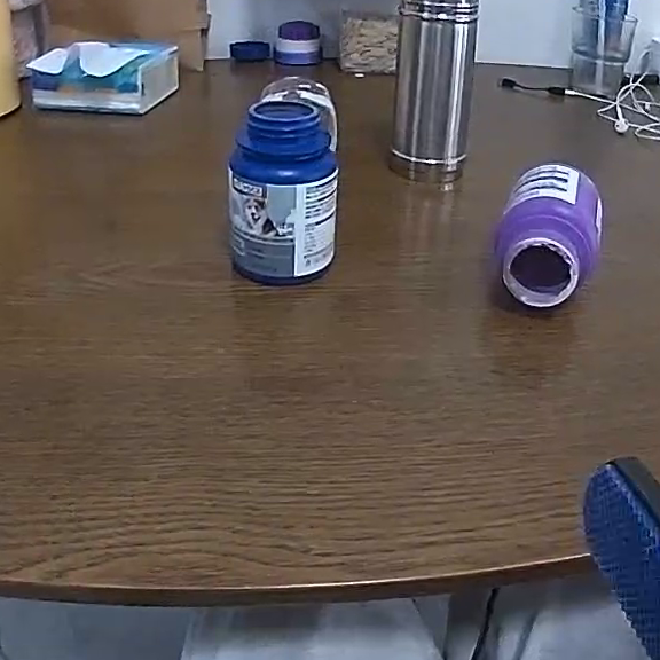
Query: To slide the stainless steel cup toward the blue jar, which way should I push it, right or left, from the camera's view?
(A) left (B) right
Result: (A)
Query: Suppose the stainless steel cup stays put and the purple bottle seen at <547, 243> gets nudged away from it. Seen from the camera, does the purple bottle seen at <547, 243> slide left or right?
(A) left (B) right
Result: (B)
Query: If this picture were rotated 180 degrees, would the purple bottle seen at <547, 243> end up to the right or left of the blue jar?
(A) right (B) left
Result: (B)
